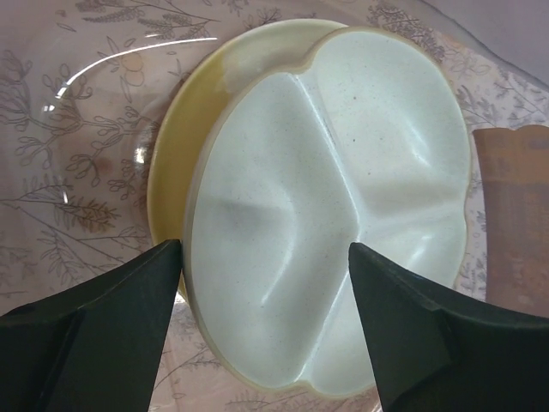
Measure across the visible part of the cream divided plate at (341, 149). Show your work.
True size: about 17.9 cm
Edge pixels: (305, 385), (352, 28)
Apparent size = sqrt((352 - 305)^2 + (385 - 28)^2) = 360 px
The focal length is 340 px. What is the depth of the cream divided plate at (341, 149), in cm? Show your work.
Depth = focal length * true size / apparent size = 340 * 17.9 / 360 = 16.9 cm
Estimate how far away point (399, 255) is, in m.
0.211
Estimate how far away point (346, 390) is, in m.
0.186
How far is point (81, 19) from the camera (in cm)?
16.2
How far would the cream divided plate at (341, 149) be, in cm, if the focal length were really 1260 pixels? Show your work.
Depth = focal length * true size / apparent size = 1260 * 17.9 / 360 = 62.6 cm
